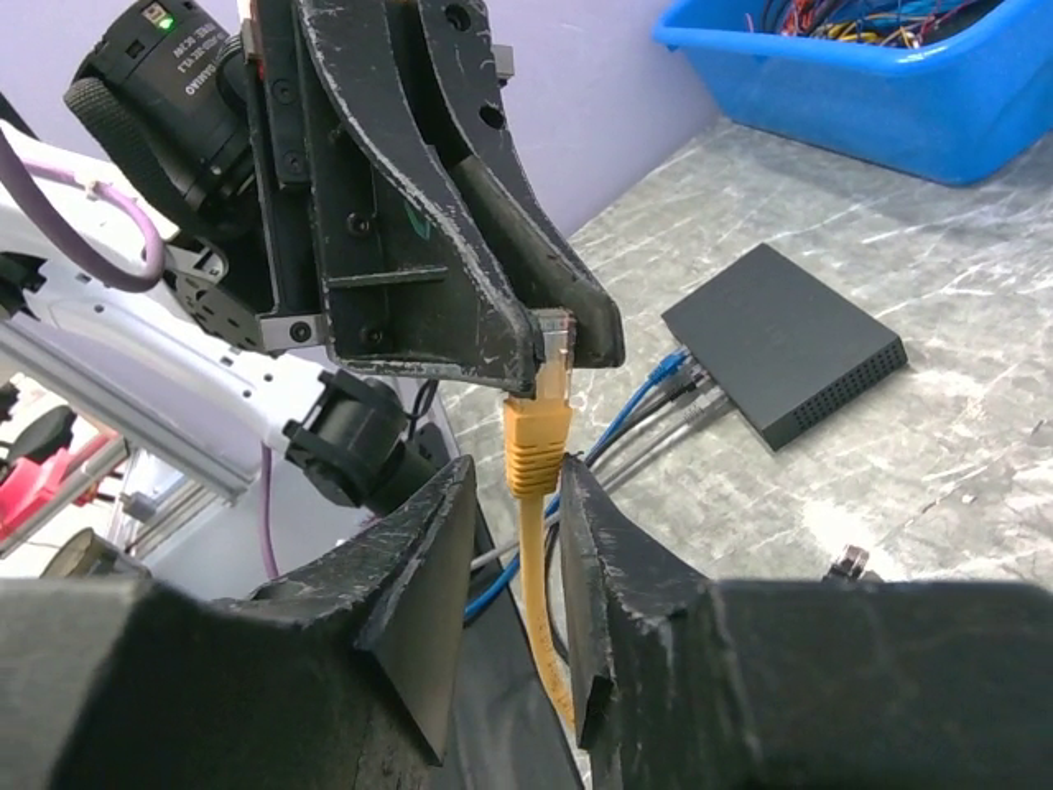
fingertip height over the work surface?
0.250 meters.
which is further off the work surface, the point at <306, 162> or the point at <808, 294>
The point at <306, 162>.
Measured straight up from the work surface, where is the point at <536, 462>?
0.253 meters.
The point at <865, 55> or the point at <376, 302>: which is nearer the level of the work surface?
The point at <865, 55>.
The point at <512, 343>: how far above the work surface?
0.281 meters.
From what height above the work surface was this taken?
0.347 meters.
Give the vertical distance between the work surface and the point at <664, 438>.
0.000 meters.
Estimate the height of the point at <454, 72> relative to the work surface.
0.311 meters.
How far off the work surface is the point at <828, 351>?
0.026 meters.
